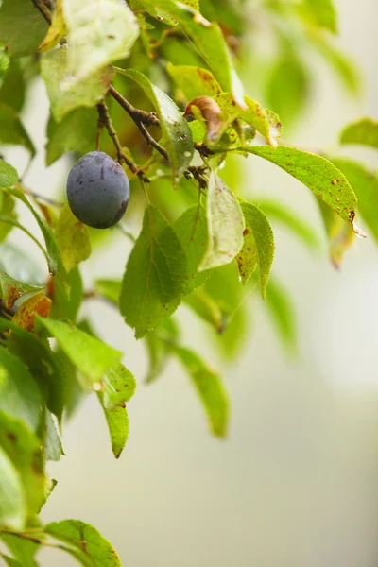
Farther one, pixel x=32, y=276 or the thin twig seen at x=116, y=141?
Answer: Pixel x=32, y=276.
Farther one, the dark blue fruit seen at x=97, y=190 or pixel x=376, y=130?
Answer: Pixel x=376, y=130.
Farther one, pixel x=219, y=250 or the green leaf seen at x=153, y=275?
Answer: The green leaf seen at x=153, y=275.
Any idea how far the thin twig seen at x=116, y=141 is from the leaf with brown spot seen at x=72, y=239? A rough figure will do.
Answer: 0.06 meters.
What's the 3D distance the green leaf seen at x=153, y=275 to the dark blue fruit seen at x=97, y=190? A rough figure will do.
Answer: 0.05 meters.
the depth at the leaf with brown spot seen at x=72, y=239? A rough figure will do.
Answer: 0.51 meters.
